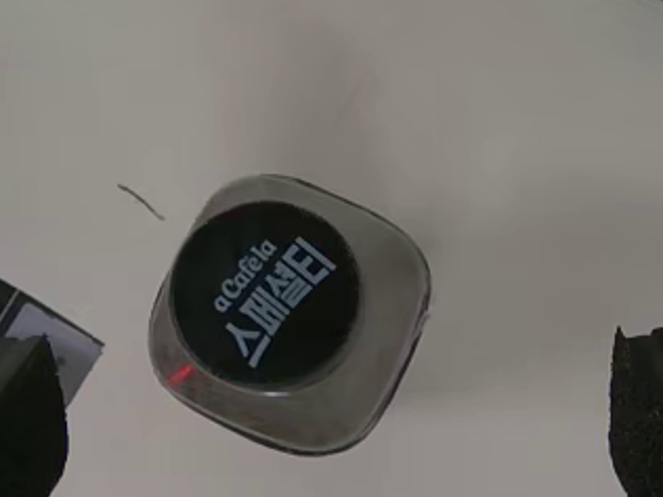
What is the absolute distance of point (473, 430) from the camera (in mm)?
319

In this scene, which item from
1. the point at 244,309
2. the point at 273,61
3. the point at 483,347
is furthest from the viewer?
the point at 273,61

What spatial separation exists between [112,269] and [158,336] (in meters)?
0.136

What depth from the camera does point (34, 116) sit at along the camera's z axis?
0.350 meters

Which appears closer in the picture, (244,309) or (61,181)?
(244,309)

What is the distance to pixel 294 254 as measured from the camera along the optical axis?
0.168 metres

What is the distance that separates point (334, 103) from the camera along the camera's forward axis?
0.343 meters

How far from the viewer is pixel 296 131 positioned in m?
0.342

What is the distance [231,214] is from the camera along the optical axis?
0.171 meters

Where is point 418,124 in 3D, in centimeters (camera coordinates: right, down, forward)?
(3.6, -5.0, 34.0)

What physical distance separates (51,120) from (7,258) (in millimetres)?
59

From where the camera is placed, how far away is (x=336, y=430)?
0.672 ft

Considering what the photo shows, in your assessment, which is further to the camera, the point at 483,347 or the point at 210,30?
the point at 210,30

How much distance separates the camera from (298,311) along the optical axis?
6.56 inches

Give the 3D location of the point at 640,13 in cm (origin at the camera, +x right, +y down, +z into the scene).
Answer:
(13.0, -9.9, 34.3)

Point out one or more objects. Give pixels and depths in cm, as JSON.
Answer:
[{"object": "bottle", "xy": [288, 313], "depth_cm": 16.7}]

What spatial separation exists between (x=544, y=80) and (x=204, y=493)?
0.216 metres

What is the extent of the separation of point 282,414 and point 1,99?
0.727 feet
